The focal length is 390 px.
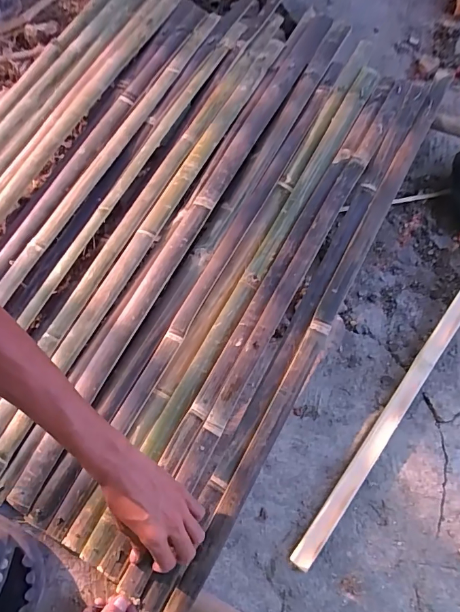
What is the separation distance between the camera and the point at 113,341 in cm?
54.3

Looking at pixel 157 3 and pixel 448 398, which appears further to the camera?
pixel 157 3

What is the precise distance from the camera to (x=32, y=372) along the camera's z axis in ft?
1.215

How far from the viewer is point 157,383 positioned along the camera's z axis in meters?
0.526

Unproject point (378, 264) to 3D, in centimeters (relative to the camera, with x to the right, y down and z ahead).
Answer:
(23.9, -5.0, 71.4)

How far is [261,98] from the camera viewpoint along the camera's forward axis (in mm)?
771

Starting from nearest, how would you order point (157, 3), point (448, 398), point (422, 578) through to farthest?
point (422, 578)
point (448, 398)
point (157, 3)

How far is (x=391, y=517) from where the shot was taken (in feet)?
1.672

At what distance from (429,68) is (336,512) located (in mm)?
868

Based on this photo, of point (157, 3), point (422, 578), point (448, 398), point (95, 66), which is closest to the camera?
point (422, 578)

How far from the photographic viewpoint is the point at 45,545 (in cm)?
44.4

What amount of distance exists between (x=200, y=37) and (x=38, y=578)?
920 mm

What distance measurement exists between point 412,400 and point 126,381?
0.413 metres

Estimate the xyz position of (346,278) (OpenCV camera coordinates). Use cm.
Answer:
(15.8, -2.5, 59.7)

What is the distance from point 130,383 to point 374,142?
0.533 meters

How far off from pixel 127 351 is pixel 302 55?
0.600 metres

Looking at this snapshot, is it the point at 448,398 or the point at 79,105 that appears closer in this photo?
the point at 448,398

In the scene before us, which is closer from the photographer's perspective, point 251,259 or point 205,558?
point 205,558

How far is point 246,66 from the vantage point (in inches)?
31.58

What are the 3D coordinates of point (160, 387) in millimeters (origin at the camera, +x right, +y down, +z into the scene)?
(-100, 120, 525)

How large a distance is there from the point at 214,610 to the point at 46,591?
0.721 ft

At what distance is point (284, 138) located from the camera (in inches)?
28.65

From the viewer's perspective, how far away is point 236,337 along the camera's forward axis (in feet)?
1.832
